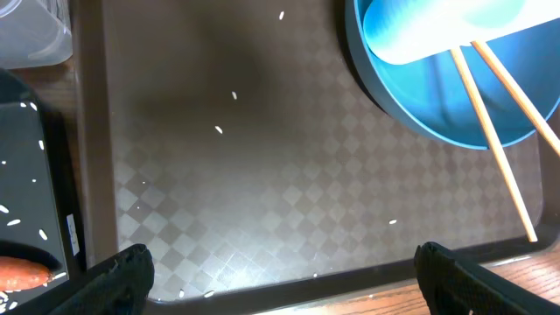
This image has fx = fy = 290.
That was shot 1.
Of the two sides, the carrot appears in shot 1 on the left.
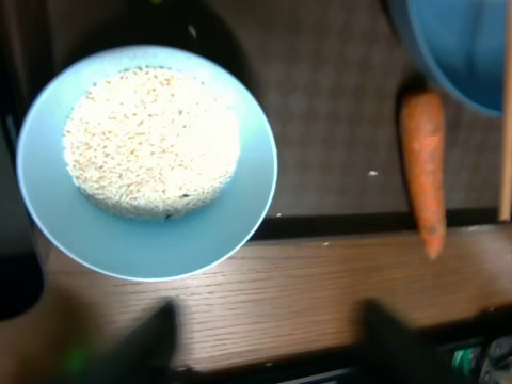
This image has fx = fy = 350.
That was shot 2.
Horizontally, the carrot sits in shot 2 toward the right.
